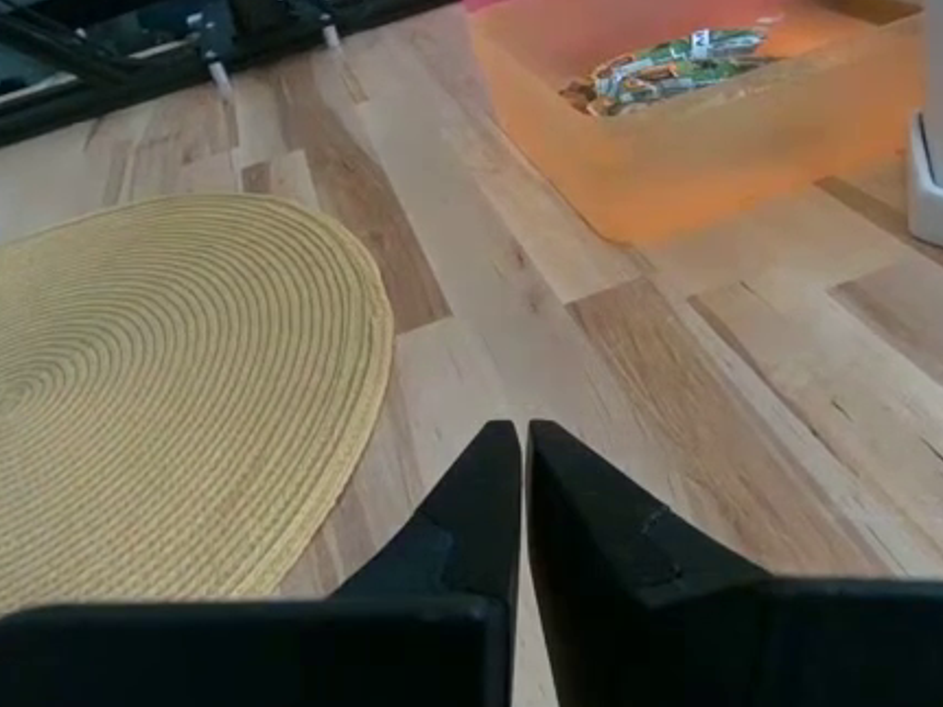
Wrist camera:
Tell me the along-axis distance from the gripper's tips to the orange bin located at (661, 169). Use millimetres.
Answer: About 196 millimetres.
Relative to the TCP, is the orange bin off to the right? (yes/no)
Answer: Yes.
